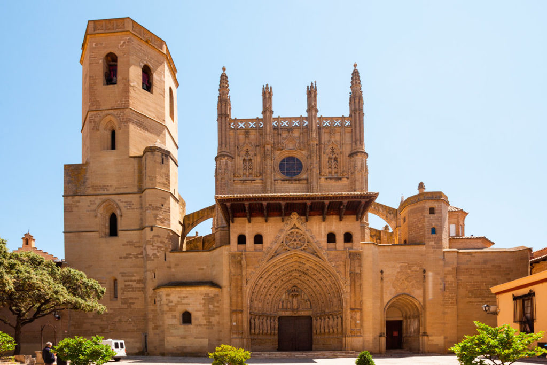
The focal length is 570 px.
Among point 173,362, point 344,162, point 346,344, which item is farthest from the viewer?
point 344,162

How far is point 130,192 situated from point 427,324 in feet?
53.4

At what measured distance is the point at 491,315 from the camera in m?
27.0

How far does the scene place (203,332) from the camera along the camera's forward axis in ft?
87.5

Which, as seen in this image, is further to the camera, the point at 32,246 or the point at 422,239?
the point at 32,246

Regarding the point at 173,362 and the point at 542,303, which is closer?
the point at 542,303

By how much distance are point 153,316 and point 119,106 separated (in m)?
11.0

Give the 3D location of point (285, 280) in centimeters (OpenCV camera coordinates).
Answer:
(60, 487, 2823)

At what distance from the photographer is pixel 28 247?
39250mm

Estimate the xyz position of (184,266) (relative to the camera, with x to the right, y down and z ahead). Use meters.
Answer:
(-4.46, 4.21, 28.47)

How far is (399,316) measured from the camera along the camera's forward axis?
95.0 feet

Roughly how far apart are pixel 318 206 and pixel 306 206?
67cm

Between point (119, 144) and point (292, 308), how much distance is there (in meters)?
12.4

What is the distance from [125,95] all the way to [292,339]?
15.3 metres

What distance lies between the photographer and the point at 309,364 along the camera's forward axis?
21578 millimetres

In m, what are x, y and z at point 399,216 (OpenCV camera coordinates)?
(7.73, 2.09, 34.72)

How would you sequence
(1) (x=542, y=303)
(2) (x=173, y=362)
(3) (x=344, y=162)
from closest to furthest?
(1) (x=542, y=303) → (2) (x=173, y=362) → (3) (x=344, y=162)

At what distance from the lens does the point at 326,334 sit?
27.6 meters

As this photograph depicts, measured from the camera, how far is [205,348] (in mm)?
26547

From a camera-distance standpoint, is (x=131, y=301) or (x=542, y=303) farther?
(x=131, y=301)

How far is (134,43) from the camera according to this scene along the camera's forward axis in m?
30.7

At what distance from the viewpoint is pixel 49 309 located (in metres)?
27.3

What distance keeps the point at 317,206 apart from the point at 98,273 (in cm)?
1156
